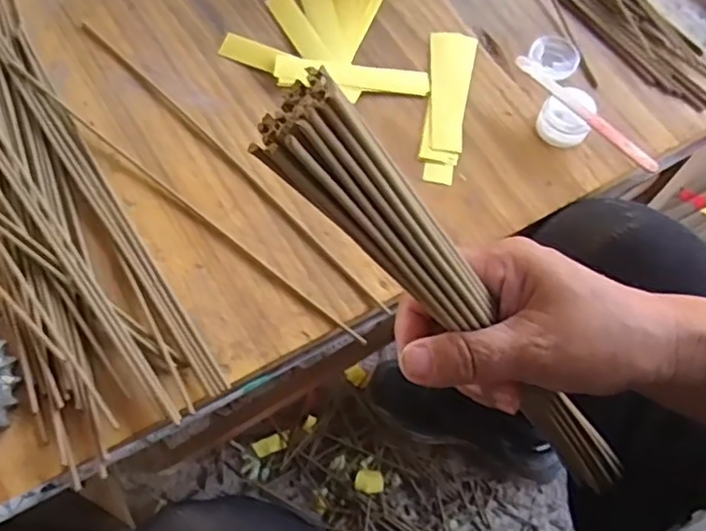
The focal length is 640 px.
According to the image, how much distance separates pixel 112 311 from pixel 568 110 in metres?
0.331

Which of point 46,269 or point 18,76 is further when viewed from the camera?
point 18,76

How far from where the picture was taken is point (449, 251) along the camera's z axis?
0.248m

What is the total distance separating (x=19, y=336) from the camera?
369 mm

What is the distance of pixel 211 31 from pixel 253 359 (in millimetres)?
265

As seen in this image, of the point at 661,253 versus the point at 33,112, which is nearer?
the point at 661,253

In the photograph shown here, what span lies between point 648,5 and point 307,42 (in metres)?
0.278

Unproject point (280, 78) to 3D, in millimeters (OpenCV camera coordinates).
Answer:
(-53, -136, 469)

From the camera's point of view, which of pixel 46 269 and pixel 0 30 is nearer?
pixel 46 269

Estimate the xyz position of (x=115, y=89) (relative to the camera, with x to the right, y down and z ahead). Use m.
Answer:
(-0.171, -0.126, 0.459)

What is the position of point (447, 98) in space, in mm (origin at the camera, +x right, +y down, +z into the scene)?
(69, -123, 475)

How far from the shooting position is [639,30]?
0.514 metres

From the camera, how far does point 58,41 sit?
1.550 feet

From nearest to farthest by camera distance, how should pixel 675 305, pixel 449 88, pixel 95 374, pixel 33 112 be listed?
pixel 675 305, pixel 95 374, pixel 33 112, pixel 449 88

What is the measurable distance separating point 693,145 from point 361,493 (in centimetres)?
50.8

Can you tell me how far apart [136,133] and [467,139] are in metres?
0.233

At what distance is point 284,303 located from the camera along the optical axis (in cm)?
39.8

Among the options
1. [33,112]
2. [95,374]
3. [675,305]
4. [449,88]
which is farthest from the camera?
[449,88]

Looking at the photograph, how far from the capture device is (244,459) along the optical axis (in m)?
0.765

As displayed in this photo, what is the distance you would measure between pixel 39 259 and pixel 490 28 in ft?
1.215

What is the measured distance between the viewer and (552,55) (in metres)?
0.502

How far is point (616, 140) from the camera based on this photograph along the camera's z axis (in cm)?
44.1

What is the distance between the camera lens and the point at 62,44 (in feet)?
1.548
